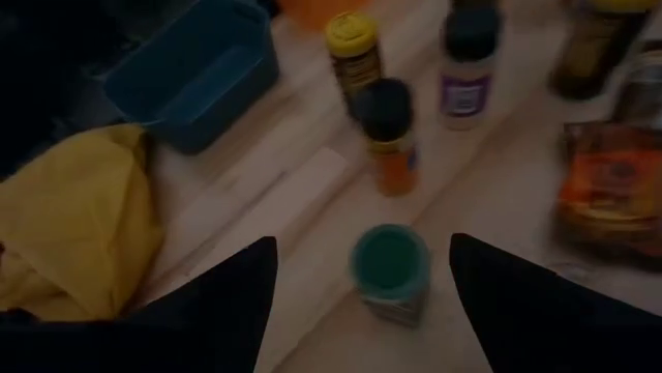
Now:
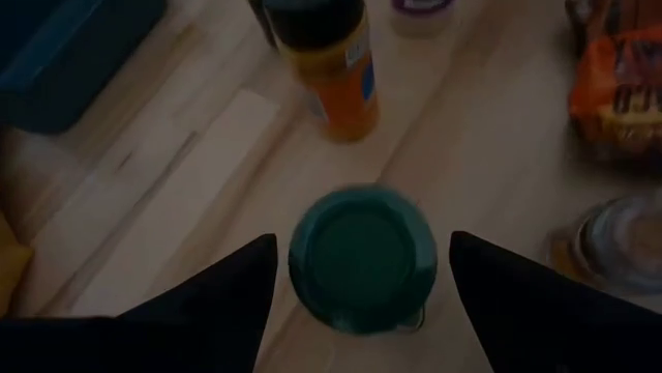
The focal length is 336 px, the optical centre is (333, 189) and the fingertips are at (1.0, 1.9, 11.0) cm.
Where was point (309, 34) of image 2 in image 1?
[379, 131]
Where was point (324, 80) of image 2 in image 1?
[383, 156]
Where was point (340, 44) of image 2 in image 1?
[397, 139]
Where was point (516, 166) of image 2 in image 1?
[510, 234]
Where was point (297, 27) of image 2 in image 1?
[373, 126]
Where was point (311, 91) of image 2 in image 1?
[373, 160]
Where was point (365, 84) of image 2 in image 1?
[410, 162]
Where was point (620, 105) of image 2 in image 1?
[592, 204]
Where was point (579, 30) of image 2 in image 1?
[570, 145]
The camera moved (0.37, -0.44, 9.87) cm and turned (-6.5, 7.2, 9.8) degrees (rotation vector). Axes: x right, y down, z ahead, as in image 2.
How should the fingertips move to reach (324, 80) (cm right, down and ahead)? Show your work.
In image 1: (383, 156)
Lens distortion: small
With the camera's turn undone = (383, 156) rotated by (6.5, -7.2, -9.8) degrees = (331, 113)
Parallax in y = 113 - 80 = 33 px
Pixels from centre = 113 - 189 = -76 px
Depth = (focal length * move down - pixels from centre * move ahead) / parallax = (336 * (-0.44) - (-76) * 9.87) / 33 = (-147.84 - (-750.12)) / 33 = 602.28 / 33 = 18.3 cm
Right of the camera = (x - centre x) * depth / focal length = (324 - 333) * 18.3 / 336 = -0.5 cm
Down from the camera = (y - centre y) * depth / focal length = (80 - 189) * 18.3 / 336 = -5.9 cm
From the fingertips = (right, down, depth) - fingertips = (-0.5, -5.9, 18.3) - (1.0, 1.9, 11.0) = (-1.5, -7.8, 7.3) cm
If I closed now, would that point be between the fingertips? no
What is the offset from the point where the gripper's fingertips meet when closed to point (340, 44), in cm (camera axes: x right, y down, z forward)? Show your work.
In image 1: (397, 139)
Lens distortion: small
With the camera's turn undone = (397, 139) rotated by (6.5, -7.2, -9.8) degrees = (342, 94)
Parallax in y = 94 - 44 = 50 px
Pixels from centre = 94 - 189 = -95 px
Depth = (focal length * move down - pixels from centre * move ahead) / parallax = (336 * (-0.44) - (-95) * 9.87) / 50 = (-147.84 - (-937.65)) / 50 = 789.81 / 50 = 15.8 cm
Right of the camera = (x - centre x) * depth / focal length = (340 - 333) * 15.8 / 336 = 0.3 cm
Down from the camera = (y - centre y) * depth / focal length = (44 - 189) * 15.8 / 336 = -6.8 cm
From the fingertips = (right, down, depth) - fingertips = (0.3, -6.8, 15.8) - (1.0, 1.9, 11.0) = (-0.7, -8.7, 4.8) cm
If I closed now, would that point be between the fingertips? no
